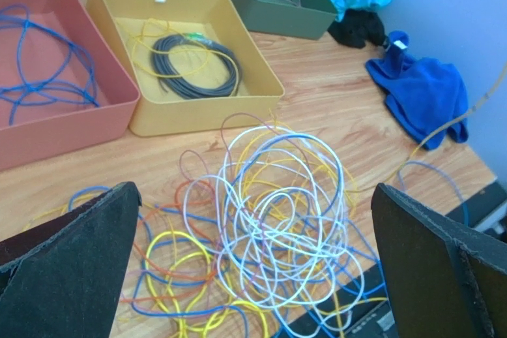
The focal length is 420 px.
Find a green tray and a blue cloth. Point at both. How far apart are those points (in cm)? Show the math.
Green tray: at (299, 19), depth: about 68.5 cm
Blue cloth: at (426, 100), depth: about 71.5 cm
Gap in the image plane: about 25.3 cm
Depth gap = 71.5 - 68.5 = 3.0 cm
Straight-line distance = sqrt(gap in the image plane^2 + depth gap^2) = sqrt(25.3^2 + 3.0^2) = 25.5 cm
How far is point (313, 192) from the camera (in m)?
0.515
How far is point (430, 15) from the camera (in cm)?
82.5
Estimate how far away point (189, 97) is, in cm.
51.2
